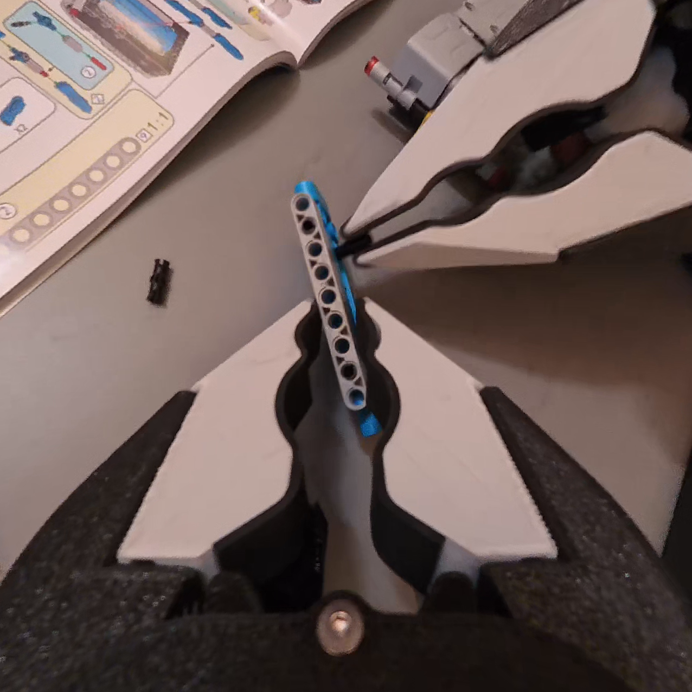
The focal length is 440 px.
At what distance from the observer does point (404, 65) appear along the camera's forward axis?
188 millimetres

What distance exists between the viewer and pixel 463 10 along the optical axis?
0.204 meters

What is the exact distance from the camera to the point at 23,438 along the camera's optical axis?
13.0 centimetres

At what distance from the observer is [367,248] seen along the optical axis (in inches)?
5.85

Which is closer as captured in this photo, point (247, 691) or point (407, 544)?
point (247, 691)

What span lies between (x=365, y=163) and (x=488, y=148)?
0.289ft

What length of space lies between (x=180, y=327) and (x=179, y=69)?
10.2 centimetres

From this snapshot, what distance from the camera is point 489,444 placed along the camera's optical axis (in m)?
0.082

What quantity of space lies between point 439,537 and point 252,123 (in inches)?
7.37

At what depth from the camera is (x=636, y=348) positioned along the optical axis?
219 mm

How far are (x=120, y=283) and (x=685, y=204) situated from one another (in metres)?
0.180

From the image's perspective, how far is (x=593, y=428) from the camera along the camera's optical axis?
7.67 inches

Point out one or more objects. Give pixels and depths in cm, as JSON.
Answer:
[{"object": "small black pin", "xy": [352, 245], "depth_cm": 15.1}, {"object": "grey-and-blue beam assembly", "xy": [328, 291], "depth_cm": 13.4}, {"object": "spare black pin", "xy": [159, 281], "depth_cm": 15.2}, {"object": "open instruction booklet", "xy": [96, 60], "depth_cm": 16.3}]

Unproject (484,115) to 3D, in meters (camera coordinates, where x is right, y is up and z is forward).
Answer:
(0.040, 0.067, 0.126)

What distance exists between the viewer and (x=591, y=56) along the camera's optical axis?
4.66 inches

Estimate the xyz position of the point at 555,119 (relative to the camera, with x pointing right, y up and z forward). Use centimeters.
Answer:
(6.9, 7.5, 14.4)
